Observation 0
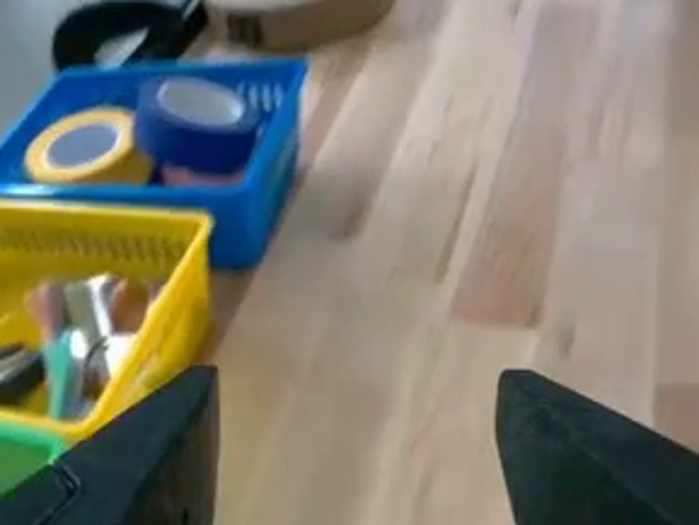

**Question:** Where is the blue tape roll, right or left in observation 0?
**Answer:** Left.

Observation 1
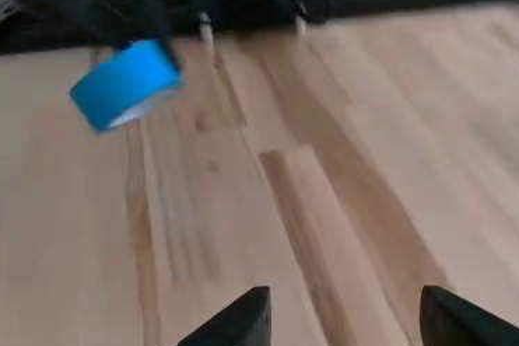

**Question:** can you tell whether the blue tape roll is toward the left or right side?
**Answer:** Left.

